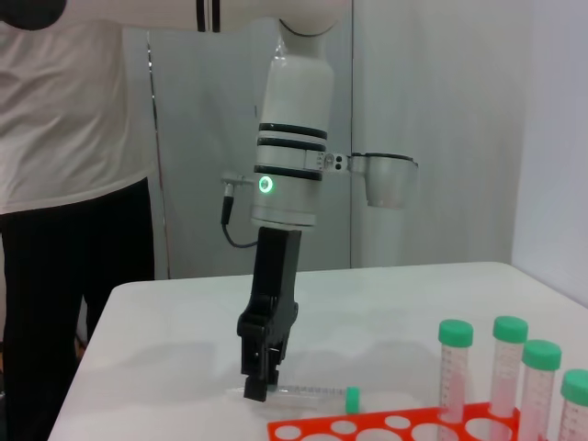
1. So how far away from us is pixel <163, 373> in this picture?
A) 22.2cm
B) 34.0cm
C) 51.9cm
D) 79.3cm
C) 51.9cm
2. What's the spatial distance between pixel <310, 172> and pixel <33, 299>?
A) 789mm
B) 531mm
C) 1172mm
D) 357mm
A) 789mm
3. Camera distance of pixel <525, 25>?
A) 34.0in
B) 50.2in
A) 34.0in
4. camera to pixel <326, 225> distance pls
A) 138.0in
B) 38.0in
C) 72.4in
C) 72.4in
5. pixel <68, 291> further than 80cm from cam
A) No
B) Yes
B) Yes
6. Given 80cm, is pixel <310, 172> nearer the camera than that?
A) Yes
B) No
A) Yes
